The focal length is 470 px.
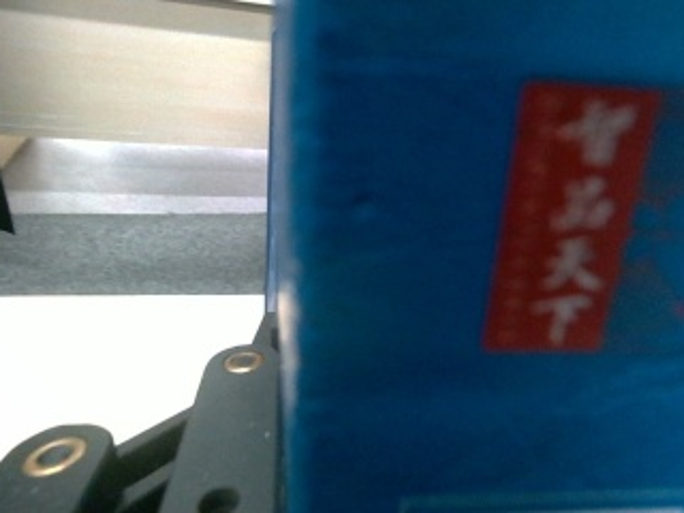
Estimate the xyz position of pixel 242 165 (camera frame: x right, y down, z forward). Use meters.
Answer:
(-0.364, -0.334, 1.724)

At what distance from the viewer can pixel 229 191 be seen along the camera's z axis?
5.583 feet

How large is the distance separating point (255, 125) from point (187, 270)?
520 millimetres

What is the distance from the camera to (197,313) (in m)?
0.411

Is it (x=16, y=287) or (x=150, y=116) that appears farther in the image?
(x=150, y=116)

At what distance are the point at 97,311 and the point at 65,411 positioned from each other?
0.313 feet

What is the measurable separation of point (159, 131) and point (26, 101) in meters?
0.343

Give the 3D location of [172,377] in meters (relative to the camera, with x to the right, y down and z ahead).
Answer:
(-0.129, 0.092, 0.357)

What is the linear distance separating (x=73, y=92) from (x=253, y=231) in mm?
644

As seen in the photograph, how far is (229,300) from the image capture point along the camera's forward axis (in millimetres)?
428

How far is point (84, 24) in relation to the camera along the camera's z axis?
123.5 centimetres

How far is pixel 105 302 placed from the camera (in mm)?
405

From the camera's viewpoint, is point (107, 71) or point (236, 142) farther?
point (236, 142)

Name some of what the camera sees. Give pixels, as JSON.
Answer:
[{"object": "red label bearing white characters", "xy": [569, 212]}]

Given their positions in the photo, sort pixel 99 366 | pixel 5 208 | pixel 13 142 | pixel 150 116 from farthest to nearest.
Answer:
1. pixel 13 142
2. pixel 150 116
3. pixel 5 208
4. pixel 99 366

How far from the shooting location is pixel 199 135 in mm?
1505

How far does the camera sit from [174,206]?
161.3 centimetres

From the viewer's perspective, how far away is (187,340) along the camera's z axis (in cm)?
38.6
